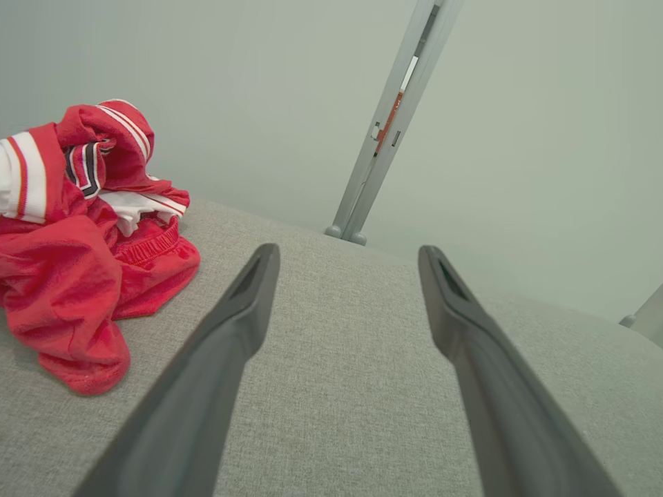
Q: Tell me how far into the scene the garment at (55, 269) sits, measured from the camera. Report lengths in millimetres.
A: 203 millimetres
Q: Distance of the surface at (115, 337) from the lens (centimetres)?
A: 21.8 centimetres
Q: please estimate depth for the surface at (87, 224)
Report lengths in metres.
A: 0.217 metres
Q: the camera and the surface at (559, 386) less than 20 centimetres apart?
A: no
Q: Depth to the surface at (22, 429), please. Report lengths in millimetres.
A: 183 millimetres
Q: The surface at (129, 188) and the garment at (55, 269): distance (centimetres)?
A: 12.5 centimetres
